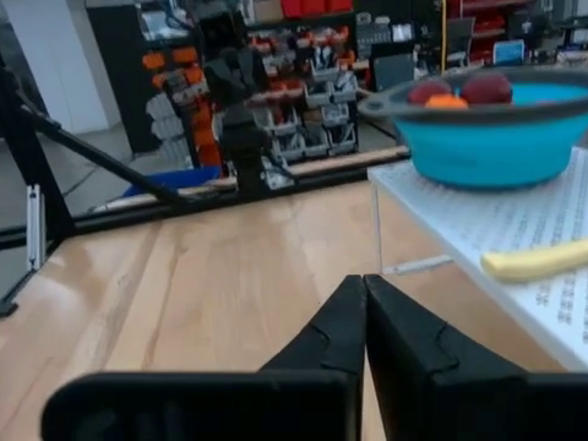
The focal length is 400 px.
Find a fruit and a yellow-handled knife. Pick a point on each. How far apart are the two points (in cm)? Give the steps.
Fruit: at (486, 90), depth ≈ 36.3 cm
Yellow-handled knife: at (528, 265), depth ≈ 22.5 cm
Difference across the image ≈ 15.0 cm
Depth difference = 36.3 - 22.5 = 13.8 cm
Total distance = √(difference across the image² + depth difference²) = √(15.0² + 13.8²) = 20.4 cm
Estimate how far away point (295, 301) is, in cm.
47.3
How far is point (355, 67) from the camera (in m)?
2.44
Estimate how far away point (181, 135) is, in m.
2.82
